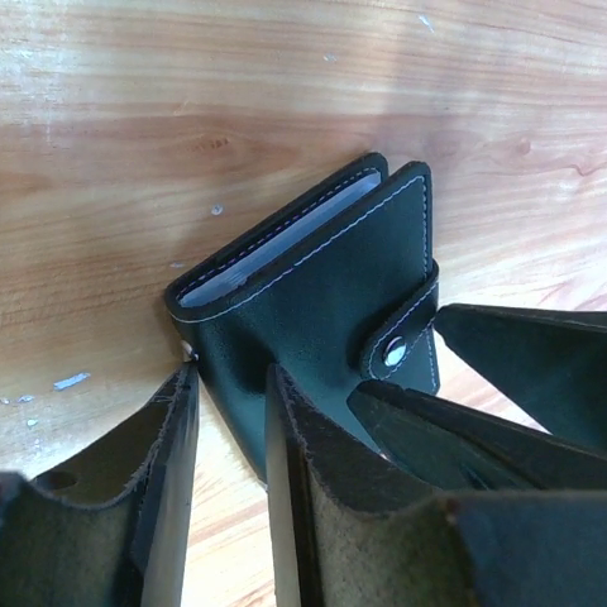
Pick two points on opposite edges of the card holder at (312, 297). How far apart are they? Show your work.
Real size ≈ 7.6 cm
Edges: (215, 401), (431, 258)
Apparent size = √((431 − 215)² + (401 − 258)²) = 259 px
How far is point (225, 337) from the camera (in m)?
0.129
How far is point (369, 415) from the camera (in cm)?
15.5
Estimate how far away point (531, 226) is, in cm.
23.1
